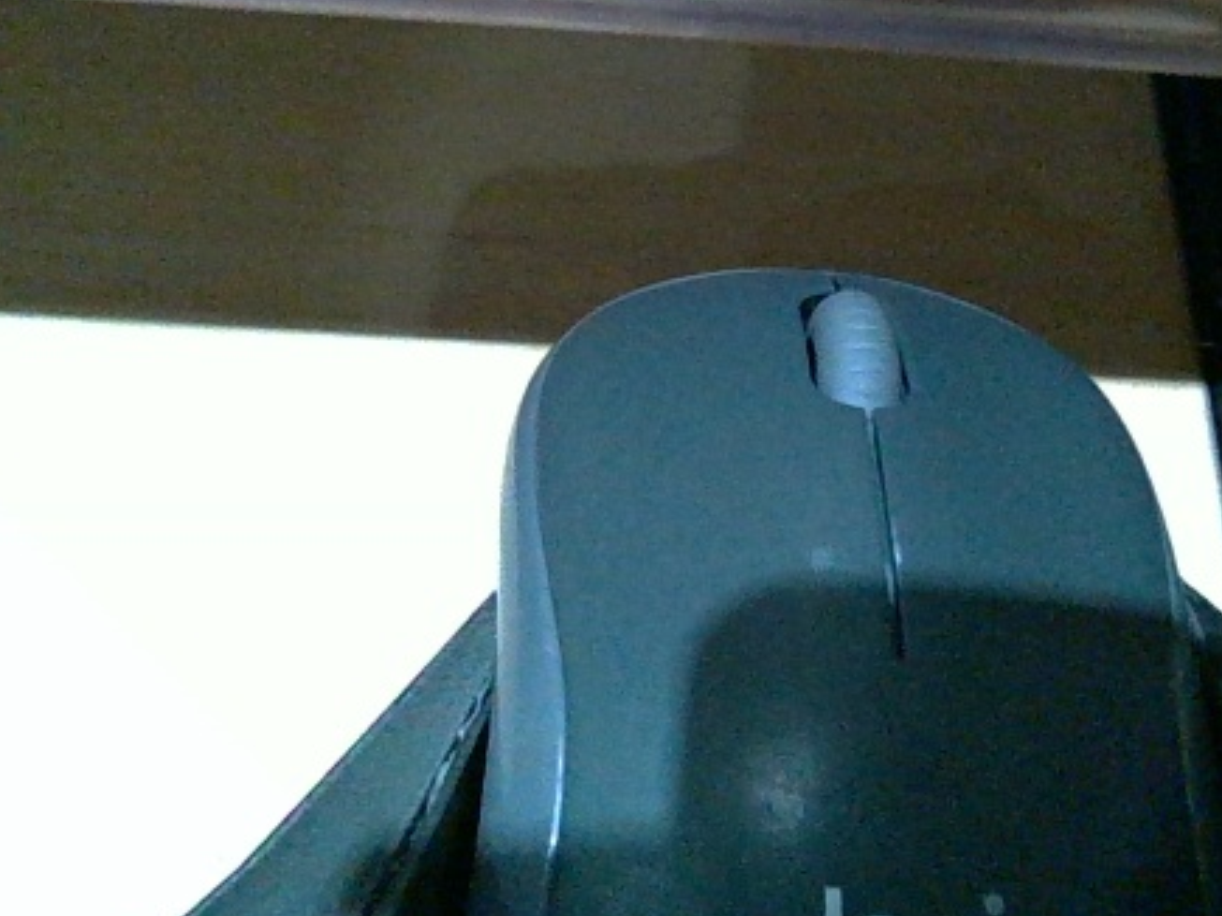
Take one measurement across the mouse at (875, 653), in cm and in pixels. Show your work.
Physical size ≈ 5.1 cm
Opposite edges: (498, 653), (1189, 653)
Size in pixels = 1189 − 498 = 691 px
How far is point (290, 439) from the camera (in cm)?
14.5
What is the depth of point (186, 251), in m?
0.157
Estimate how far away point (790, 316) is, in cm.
9.4
